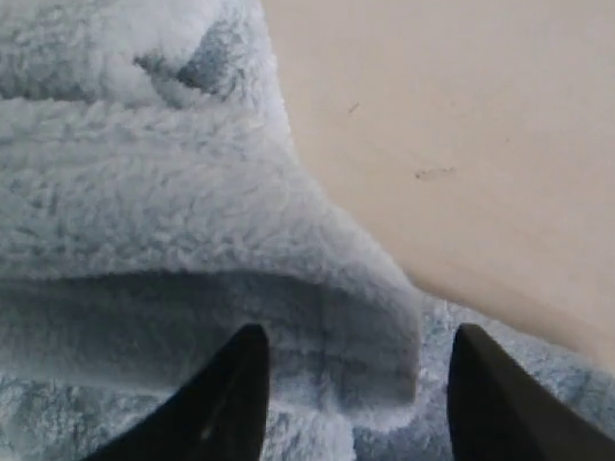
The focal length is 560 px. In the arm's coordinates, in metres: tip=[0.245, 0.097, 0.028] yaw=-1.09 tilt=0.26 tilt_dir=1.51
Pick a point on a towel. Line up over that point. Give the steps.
Towel: at (149, 194)
Going straight down, the gripper lands at: (365, 358)
Error right in the image ≈ -0.032 m
Error up in the image ≈ 0.039 m
Image right, in the arm's axes = (cos(yaw), sin(yaw)) = (cos(-1.09), sin(-1.09)) = (0.462, -0.887)
Image up, in the arm's axes = (-sin(yaw), cos(yaw)) = (0.887, 0.462)
Move = error right * image right + error up * image up = -0.032 * (0.462, -0.887) + 0.039 * (0.887, 0.462) = (0.020, 0.046) m
Goal = tip + move = (0.245, 0.097) + (0.020, 0.046) = (0.265, 0.143) m
Distance to move = sqrt(0.020^2 + 0.046^2) = 0.050 m
Lined up to begin with (within 0.02 m)? 0.050 >= 0.02, so no
